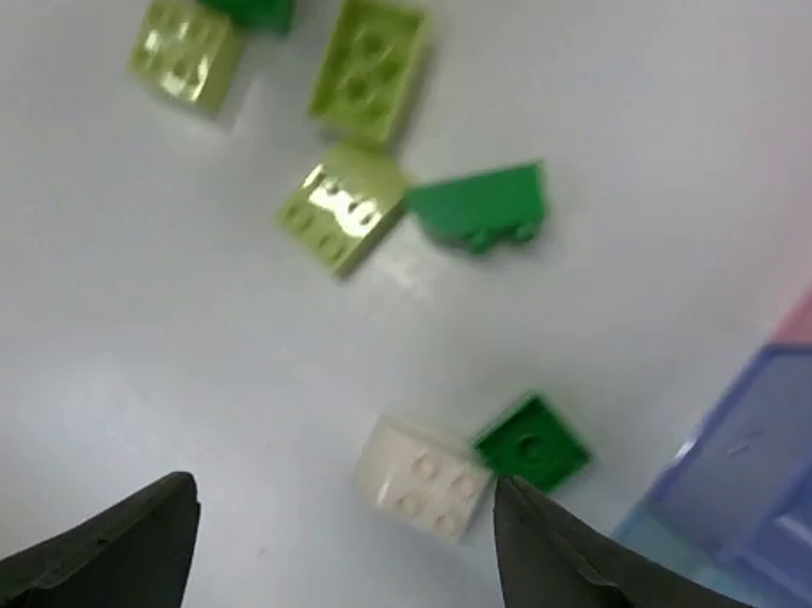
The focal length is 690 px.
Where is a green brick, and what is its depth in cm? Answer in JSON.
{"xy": [364, 91], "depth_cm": 24.9}
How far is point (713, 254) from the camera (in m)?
0.256
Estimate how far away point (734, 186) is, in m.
0.253
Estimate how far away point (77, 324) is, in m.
0.291
